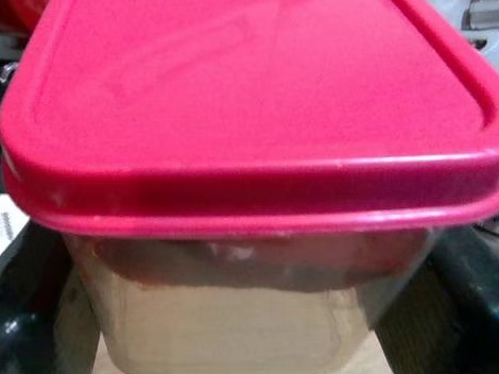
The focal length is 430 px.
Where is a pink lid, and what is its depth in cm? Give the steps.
Location: (228, 74)
Edges: (15, 76), (498, 76)
Apparent size = 498 − 15 = 483 px
Real size ≈ 6.3 cm
Depth = focal length × real size / apparent size = 430 × 6.3 / 483 = 5.6 cm
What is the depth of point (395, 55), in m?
0.060
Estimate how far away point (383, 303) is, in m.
0.068
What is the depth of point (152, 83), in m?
0.057
